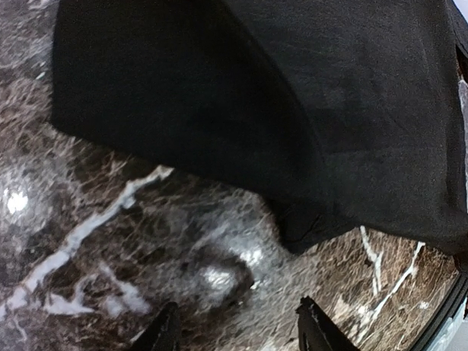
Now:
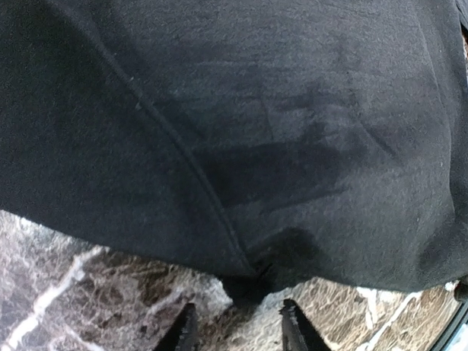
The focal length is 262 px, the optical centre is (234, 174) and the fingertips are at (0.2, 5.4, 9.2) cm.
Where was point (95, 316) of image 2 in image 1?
[137, 250]
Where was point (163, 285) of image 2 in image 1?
[211, 219]
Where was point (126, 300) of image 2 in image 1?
[173, 233]
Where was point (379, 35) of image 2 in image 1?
[389, 43]
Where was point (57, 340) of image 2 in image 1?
[87, 279]
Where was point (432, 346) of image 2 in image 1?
[423, 333]
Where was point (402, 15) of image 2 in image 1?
[407, 30]
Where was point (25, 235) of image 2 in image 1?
[76, 157]
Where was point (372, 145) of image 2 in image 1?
[392, 122]
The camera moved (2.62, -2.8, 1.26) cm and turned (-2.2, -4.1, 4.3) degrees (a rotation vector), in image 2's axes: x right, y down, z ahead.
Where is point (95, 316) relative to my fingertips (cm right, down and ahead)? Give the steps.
Match in image 1: (137, 250)
Lens distortion: too large to triangulate
Depth ≈ 8.2 cm
Right of the camera ≈ -5.4 cm
Down from the camera ≈ 5.5 cm
Offset = (right, down, depth) - fingertips = (-5.4, 5.5, 8.2) - (0.2, 5.4, 9.2) = (-5.6, 0.1, -1.0) cm
Between the fingers? no
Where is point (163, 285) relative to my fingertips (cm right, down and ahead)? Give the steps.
Match in image 1: (211, 219)
Lens distortion: too large to triangulate
Depth ≈ 9.1 cm
Right of the camera ≈ -2.7 cm
Down from the camera ≈ 4.2 cm
Offset = (right, down, depth) - fingertips = (-2.7, 4.2, 9.1) - (0.2, 5.4, 9.2) = (-2.9, -1.2, -0.1) cm
Between the fingers? maybe
